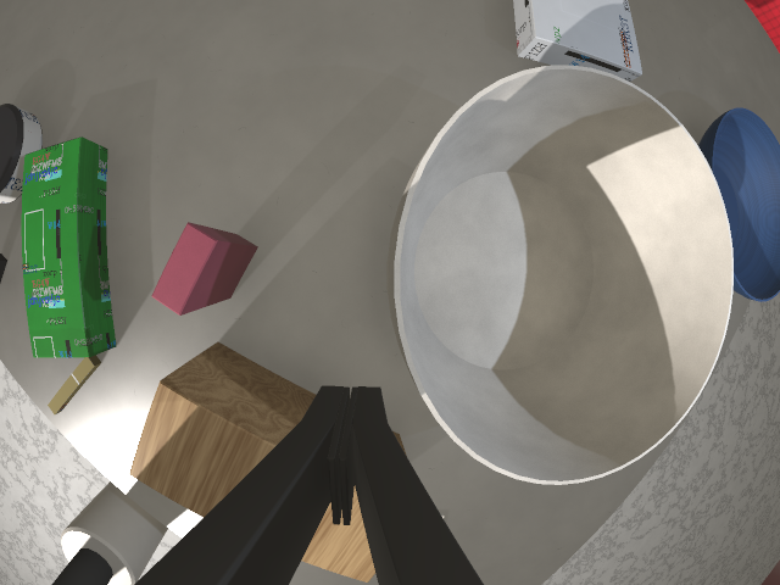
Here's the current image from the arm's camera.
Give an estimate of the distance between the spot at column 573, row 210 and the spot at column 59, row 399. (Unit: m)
0.45

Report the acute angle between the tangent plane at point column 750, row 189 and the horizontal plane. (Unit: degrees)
44

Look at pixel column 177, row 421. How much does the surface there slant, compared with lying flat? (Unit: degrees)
0

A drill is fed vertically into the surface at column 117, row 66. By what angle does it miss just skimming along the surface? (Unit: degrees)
90

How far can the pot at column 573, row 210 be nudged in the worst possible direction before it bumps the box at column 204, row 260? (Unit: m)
0.08

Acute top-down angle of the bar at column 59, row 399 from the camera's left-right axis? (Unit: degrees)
39

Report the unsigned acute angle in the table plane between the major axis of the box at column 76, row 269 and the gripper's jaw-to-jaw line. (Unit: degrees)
86

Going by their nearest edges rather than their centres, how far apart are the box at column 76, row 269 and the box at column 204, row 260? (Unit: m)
0.09

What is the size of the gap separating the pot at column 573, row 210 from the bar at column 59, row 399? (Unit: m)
0.23

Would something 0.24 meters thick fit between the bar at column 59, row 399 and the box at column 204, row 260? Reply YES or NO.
NO

